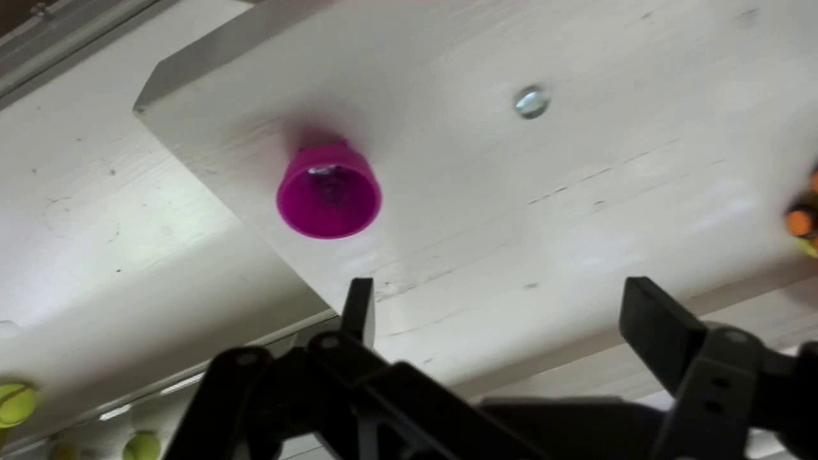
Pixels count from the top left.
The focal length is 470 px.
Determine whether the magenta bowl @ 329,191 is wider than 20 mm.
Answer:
yep
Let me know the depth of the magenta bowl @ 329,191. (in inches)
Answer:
10.9
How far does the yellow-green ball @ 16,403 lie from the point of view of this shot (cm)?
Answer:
70.7
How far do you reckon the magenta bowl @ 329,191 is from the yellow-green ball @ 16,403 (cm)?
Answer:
75.0
